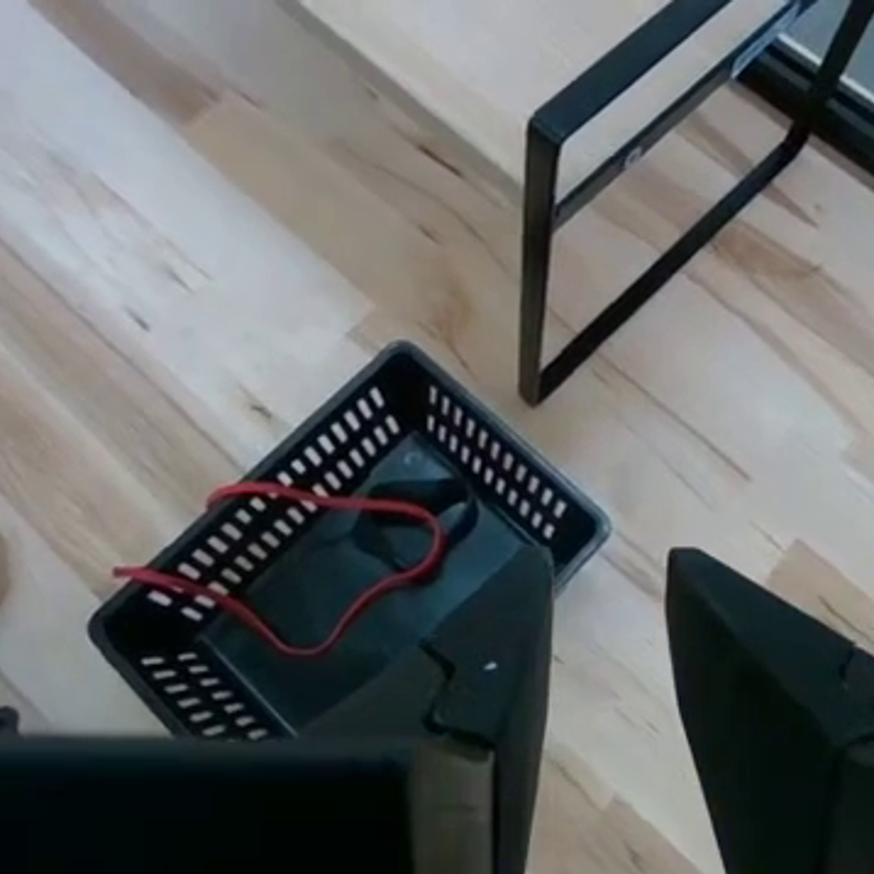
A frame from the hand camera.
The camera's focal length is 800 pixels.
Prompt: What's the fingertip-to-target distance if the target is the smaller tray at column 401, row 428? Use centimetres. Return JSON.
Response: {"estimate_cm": 24.6}

